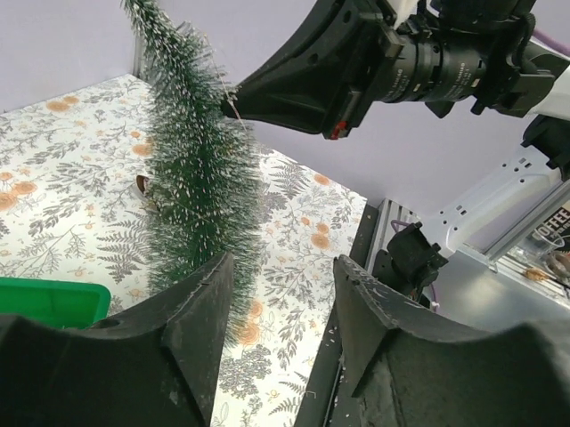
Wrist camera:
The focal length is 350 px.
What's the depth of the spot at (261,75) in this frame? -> Around 25.4 cm.
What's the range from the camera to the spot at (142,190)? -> 60.6 cm, roughly.
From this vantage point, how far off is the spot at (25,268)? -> Somewhere near 45.3 cm.
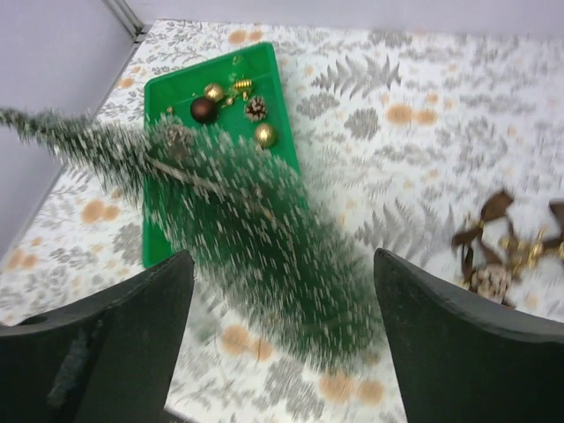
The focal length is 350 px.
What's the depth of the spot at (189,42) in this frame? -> Around 74.7 cm.
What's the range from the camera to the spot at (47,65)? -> 68.5 cm, roughly.
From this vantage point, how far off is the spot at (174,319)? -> Somewhere near 12.5 cm.
